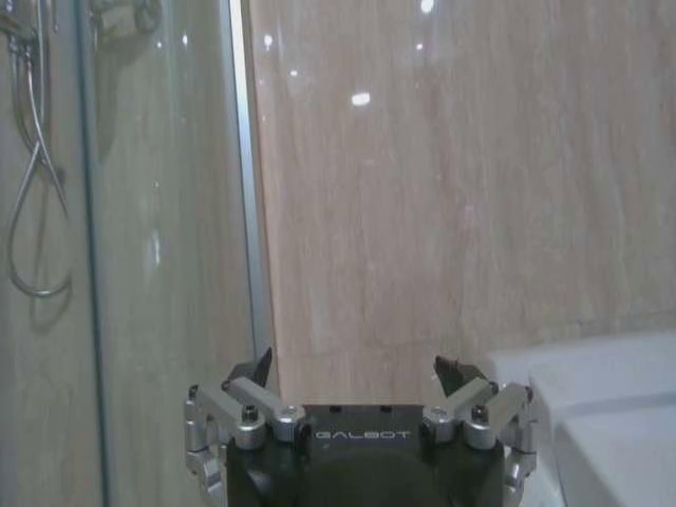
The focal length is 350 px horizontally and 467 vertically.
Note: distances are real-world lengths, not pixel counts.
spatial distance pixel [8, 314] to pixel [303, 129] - 0.723 meters
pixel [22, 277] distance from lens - 0.751 meters
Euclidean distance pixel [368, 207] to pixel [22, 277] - 0.769 meters
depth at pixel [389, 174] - 0.659 meters
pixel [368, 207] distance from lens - 0.657 meters
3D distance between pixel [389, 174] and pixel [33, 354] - 0.820 meters
